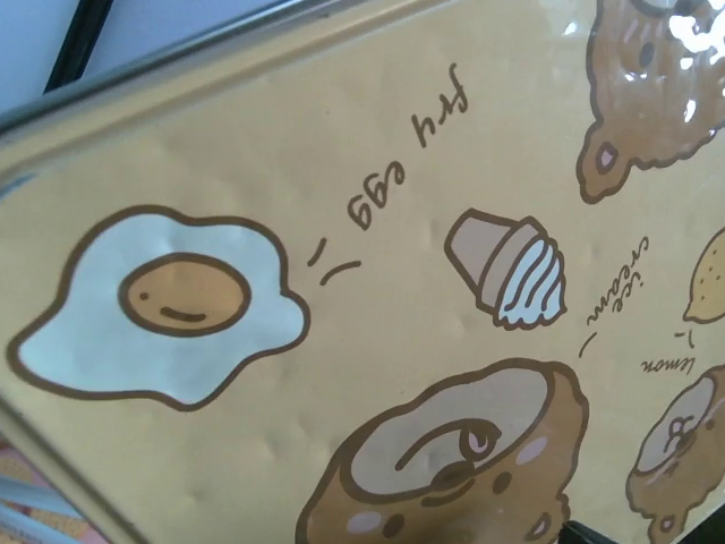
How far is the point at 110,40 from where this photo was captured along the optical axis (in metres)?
0.789

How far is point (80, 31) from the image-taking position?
2.524 ft

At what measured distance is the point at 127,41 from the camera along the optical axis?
78.6cm

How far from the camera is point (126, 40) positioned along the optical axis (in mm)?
786
